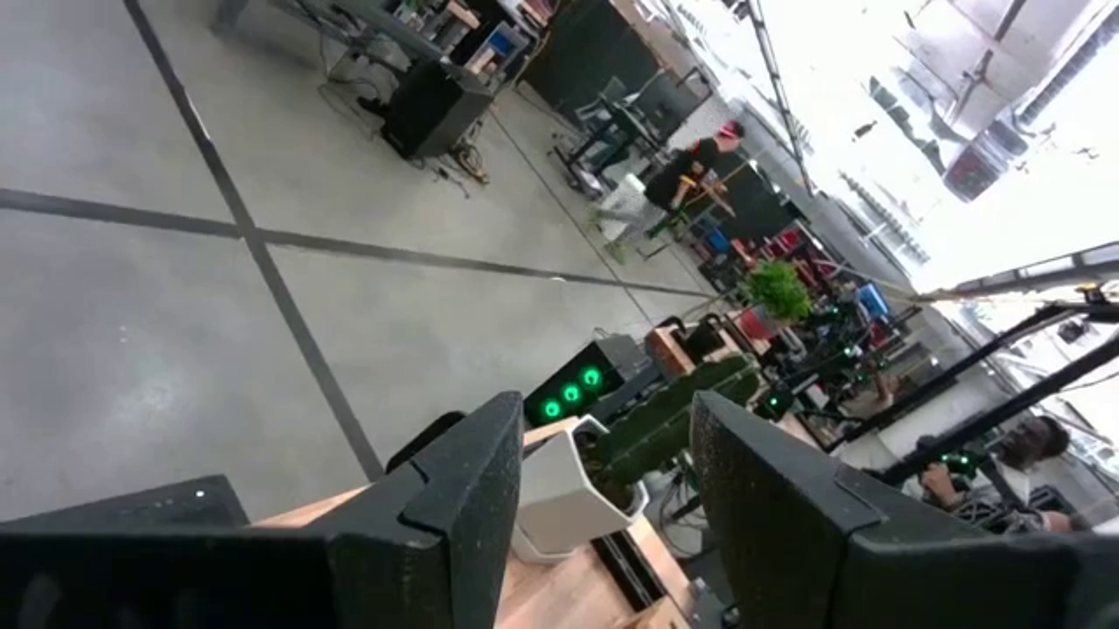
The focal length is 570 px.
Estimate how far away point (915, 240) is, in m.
4.706
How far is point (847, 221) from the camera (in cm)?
499.2
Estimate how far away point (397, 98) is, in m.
3.602
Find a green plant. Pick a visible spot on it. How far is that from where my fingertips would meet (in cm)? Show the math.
Where the fingertips would meet: pixel (615, 418), depth ≈ 11.0 cm
Green plant: pixel (775, 289), depth ≈ 187.9 cm
Forward = object depth − fingertip depth = 187.9 − 11.0 = 176.9 cm
Right of the fingertips ≈ 69.6 cm
Down from the fingertips ≈ -11.9 cm
Straight-line distance = √(forward² + right² + down²) = √(176.9² + 69.6² + (-11.9)²) = 190.5 cm
